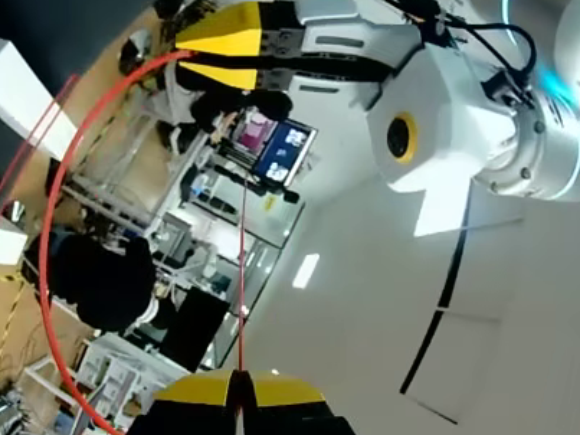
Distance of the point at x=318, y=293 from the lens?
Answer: 401.0 cm.
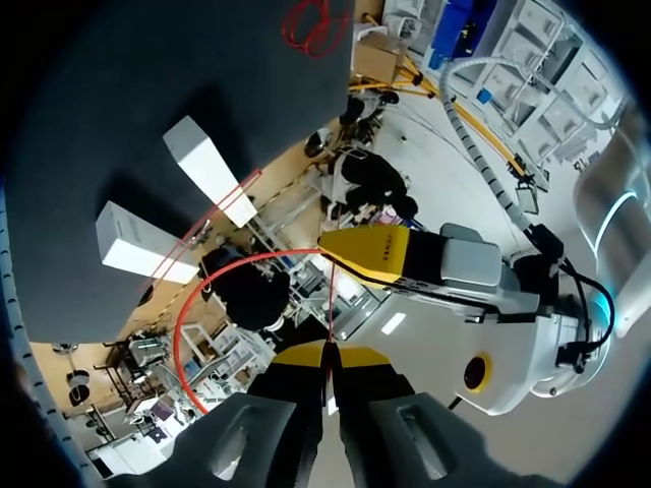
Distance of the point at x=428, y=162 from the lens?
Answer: 245.2 cm.
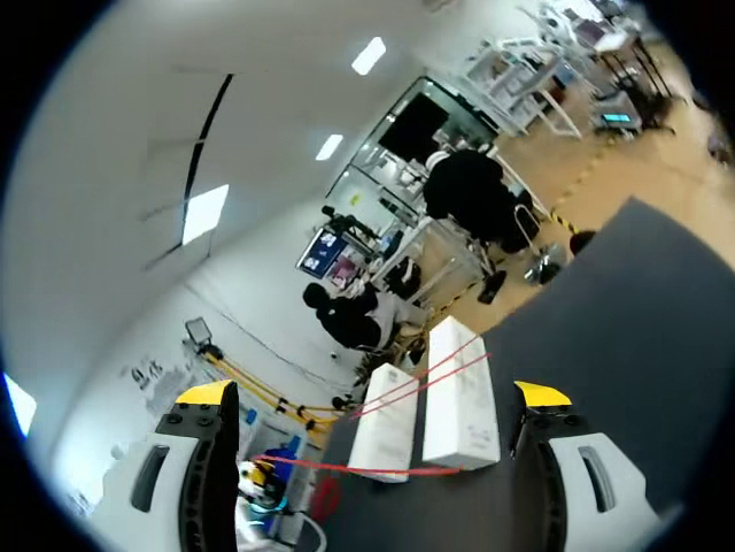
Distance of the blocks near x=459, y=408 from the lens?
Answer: 29.7 cm.
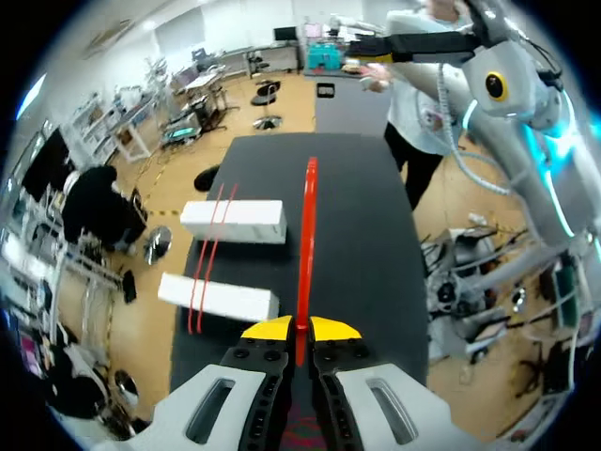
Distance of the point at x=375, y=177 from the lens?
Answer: 65.8 cm.
